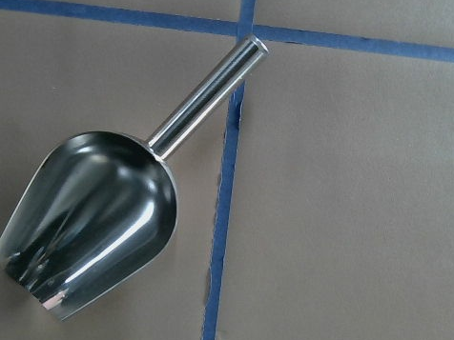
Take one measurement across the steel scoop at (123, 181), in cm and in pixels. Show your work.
Actual span ≈ 23.3 cm
Edges: (27, 289), (253, 36)
Span in the image = √((253 − 27)² + (289 − 36)²) = 339 px
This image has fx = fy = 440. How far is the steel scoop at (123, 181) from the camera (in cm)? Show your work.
Depth = focal length × actual span / span in the image = 440 × 23.3 / 339 = 30.2 cm
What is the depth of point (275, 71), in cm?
32.4
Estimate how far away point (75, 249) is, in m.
0.30
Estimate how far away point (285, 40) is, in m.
0.32
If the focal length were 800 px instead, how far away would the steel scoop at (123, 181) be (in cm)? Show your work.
Depth = focal length × actual span / span in the image = 800 × 23.3 / 339 = 55.0 cm
